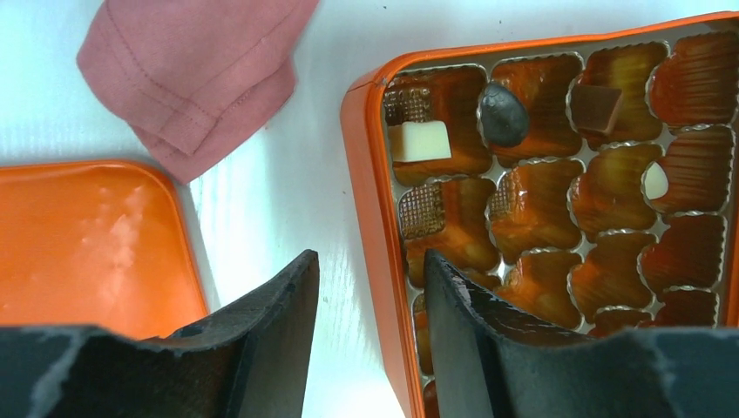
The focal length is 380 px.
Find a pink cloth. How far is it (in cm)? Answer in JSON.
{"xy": [186, 63], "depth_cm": 13.3}
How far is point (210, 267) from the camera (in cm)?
17.9
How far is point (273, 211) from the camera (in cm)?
18.1
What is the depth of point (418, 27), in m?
0.178
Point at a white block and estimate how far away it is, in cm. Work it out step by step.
Location: (419, 138)
Opposite edges: (418, 122), (421, 160)
Span in the image = √((421 - 418)² + (160 - 122)²) = 38 px
Real span ≈ 1.5 cm
Depth = focal length · real span / span in the image = 380 · 1.5 / 38 = 15.0 cm
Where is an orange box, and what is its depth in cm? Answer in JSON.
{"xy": [668, 61], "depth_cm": 17.2}
